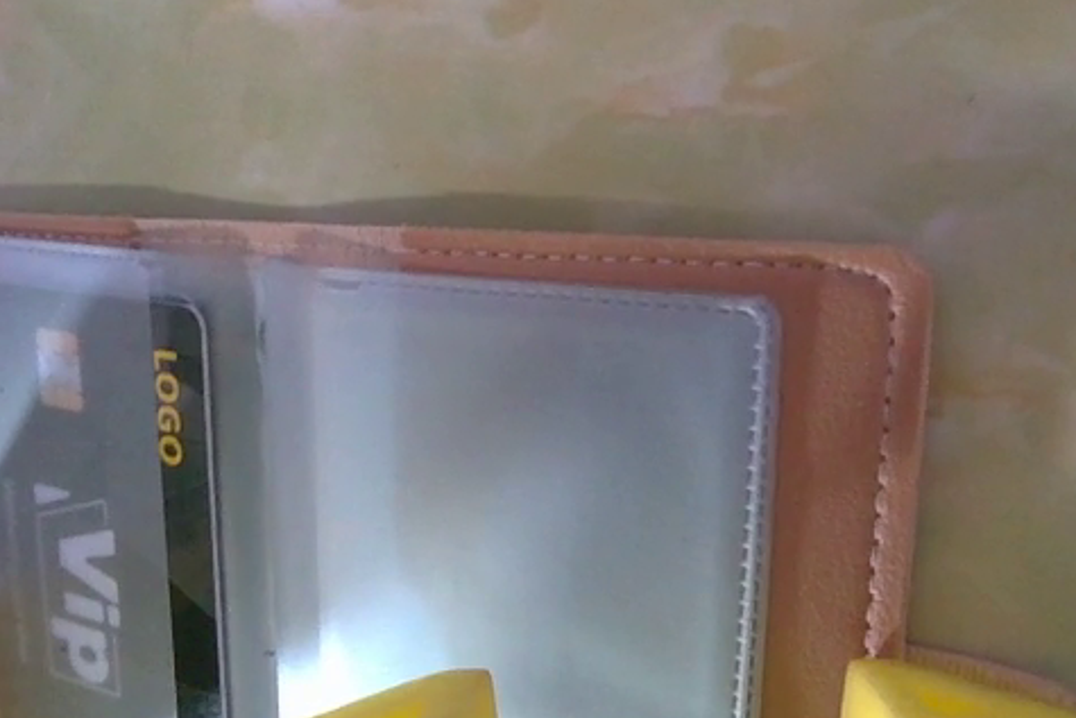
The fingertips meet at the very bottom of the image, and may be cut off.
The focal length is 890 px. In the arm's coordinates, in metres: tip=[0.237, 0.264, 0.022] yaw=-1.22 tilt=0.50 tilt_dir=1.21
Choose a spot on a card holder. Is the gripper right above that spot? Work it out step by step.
Card holder: pixel (689, 363)
Going straight down, the gripper lands at: (697, 670)
Gap right in the picture ≈ 0.000 m
Gap up in the picture ≈ 0.035 m
Picture right, in the arm's axes = (cos(yaw), sin(yaw)) = (cos(-1.22), sin(-1.22)) = (0.344, -0.939)
Picture up, in the arm's axes = (-sin(yaw), cos(yaw)) = (0.939, 0.344)
Move = gap right × picture right + gap up × picture up = 0.000 × (0.344, -0.939) + 0.035 × (0.939, 0.344) = (0.033, 0.012) m
Goal = tip + move = (0.237, 0.264) + (0.033, 0.012) = (0.270, 0.276) m
Length of the move = √(0.033² + 0.012²) = 0.035 m
Lined up (within 0.02 m)? 0.035 ≥ 0.02, so no
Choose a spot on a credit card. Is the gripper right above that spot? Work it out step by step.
Credit card: pixel (71, 397)
Going straight down, the gripper lands at: (697, 670)
Gap right in the picture ≈ -0.092 m
Gap up in the picture ≈ 0.028 m
Picture right, in the arm's axes = (cos(yaw), sin(yaw)) = (cos(-1.22), sin(-1.22)) = (0.344, -0.939)
Picture up, in the arm's axes = (-sin(yaw), cos(yaw)) = (0.939, 0.344)
Move = gap right × picture right + gap up × picture up = -0.092 × (0.344, -0.939) + 0.028 × (0.939, 0.344) = (-0.005, 0.096) m
Goal = tip + move = (0.237, 0.264) + (-0.005, 0.096) = (0.232, 0.360) m
Length of the move = √((-0.005)² + 0.096²) = 0.096 m
Lined up (within 0.02 m)? 0.096 ≥ 0.02, so no
